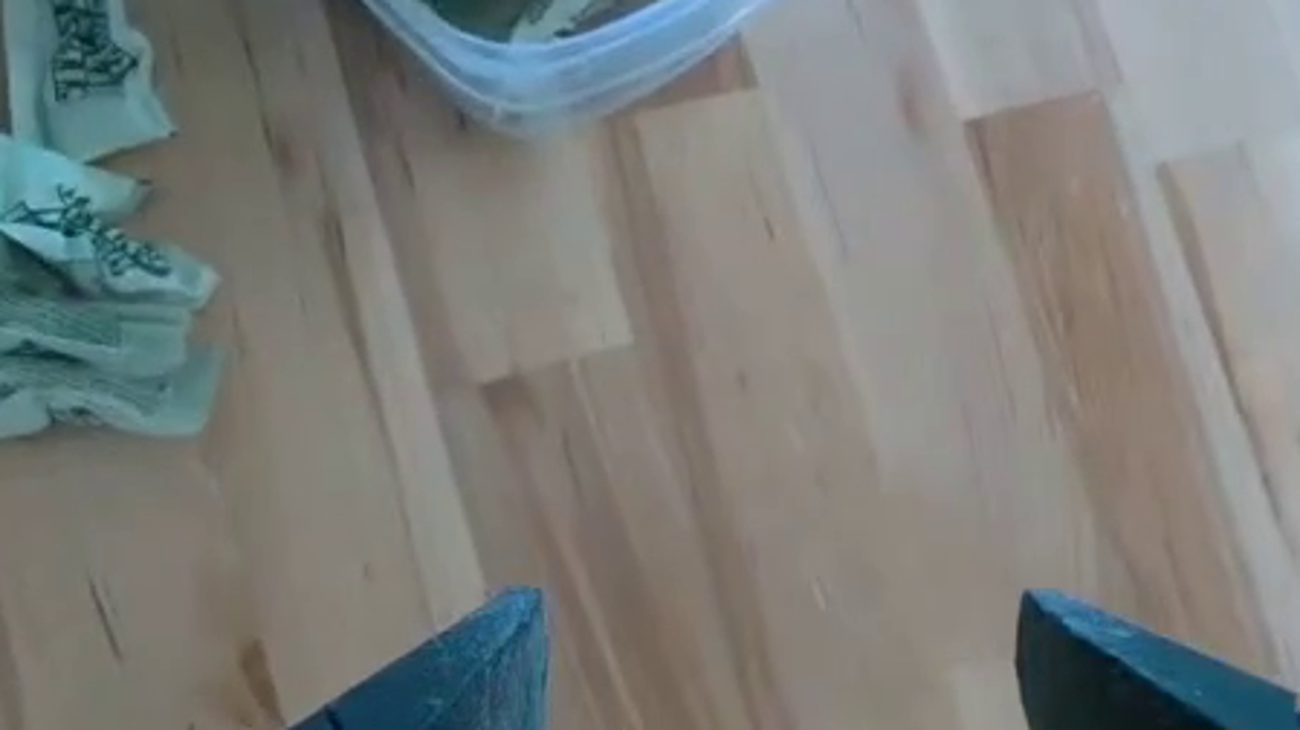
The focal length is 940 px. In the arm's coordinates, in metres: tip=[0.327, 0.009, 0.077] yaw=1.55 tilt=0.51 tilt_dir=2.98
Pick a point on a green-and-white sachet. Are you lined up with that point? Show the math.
Green-and-white sachet: pixel (91, 114)
Where the gripper would land: (716, 615)
Error right in the image ≈ -0.129 m
Error up in the image ≈ 0.100 m
Image right, in the arm's axes = (cos(yaw), sin(yaw)) = (cos(1.55), sin(1.55)) = (0.021, 1.000)
Image up, in the arm's axes = (-sin(yaw), cos(yaw)) = (-1.000, 0.021)
Move = error right × image right + error up × image up = -0.129 × (0.021, 1.000) + 0.100 × (-1.000, 0.021) = (-0.103, -0.127) m
Target = tip + move = (0.327, 0.009) + (-0.103, -0.127) = (0.224, -0.118) m
Distance to move = √((-0.103)² + (-0.127)²) = 0.164 m
Lined up (within 0.02 m)? 0.164 ≥ 0.02, so no
